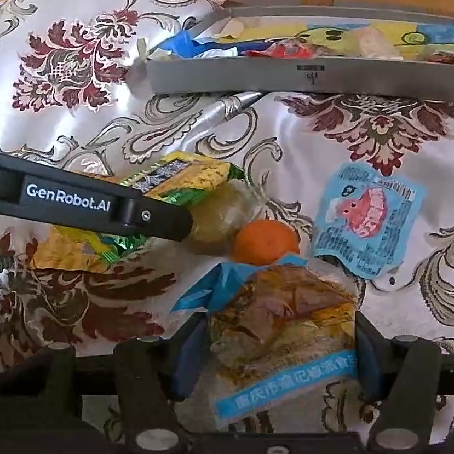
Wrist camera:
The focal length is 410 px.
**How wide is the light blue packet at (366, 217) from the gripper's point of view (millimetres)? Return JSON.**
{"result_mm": 61}

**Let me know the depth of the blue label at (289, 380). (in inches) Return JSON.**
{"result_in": 4}

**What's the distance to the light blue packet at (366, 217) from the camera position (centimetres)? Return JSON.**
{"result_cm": 26}

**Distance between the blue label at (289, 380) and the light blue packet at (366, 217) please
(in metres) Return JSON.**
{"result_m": 0.16}

